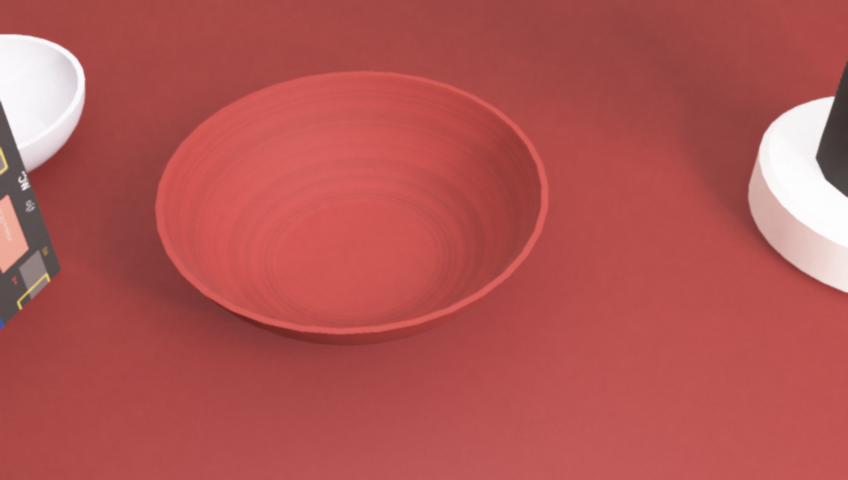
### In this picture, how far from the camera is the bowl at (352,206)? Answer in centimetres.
Depth: 55.3 cm.

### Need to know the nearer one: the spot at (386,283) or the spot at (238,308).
The spot at (238,308).

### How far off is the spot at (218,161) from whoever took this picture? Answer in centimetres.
53.1 cm or so.

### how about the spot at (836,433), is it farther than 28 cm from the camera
yes

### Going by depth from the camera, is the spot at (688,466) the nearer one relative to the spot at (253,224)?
yes

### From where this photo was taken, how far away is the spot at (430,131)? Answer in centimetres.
Close to 55.6 cm.

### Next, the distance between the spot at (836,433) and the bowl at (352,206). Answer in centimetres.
Just about 26.0 cm.

